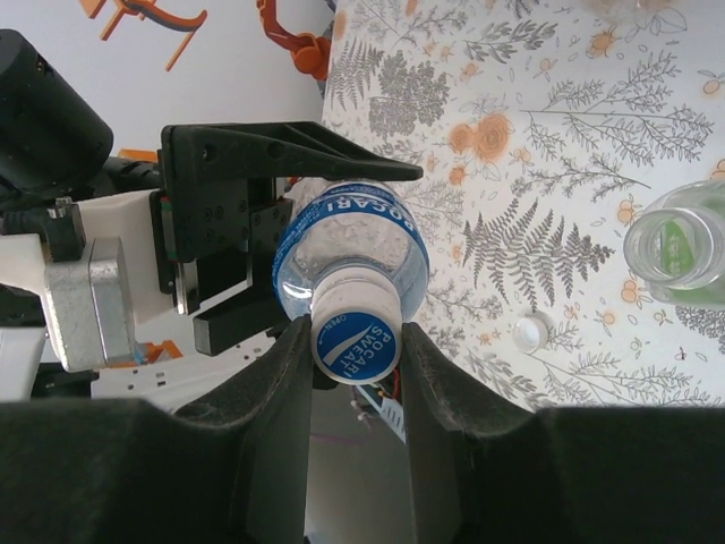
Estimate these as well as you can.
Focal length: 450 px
**Question:** If the white bottle cap at (x=356, y=300) and the small white cap at (x=529, y=331) swapped places, would the white bottle cap at (x=356, y=300) end up closer to the camera than it is now?
**Answer:** no

**Question:** Moving at the same steady speed straight from the camera, which could the gripper reach last, the small white cap at (x=529, y=331) or the white bottle cap at (x=356, y=300)?
**Answer:** the small white cap

**Question:** If the image were rotated 180 degrees in its own plane, which side of the small white cap at (x=529, y=331) would the white bottle cap at (x=356, y=300) be on, right or left?
**Answer:** right

**Question:** Measuring each object's horizontal distance from the right edge of the image, which is closer, the white bottle cap at (x=356, y=300) or the small white cap at (x=529, y=331)?
**Answer:** the small white cap

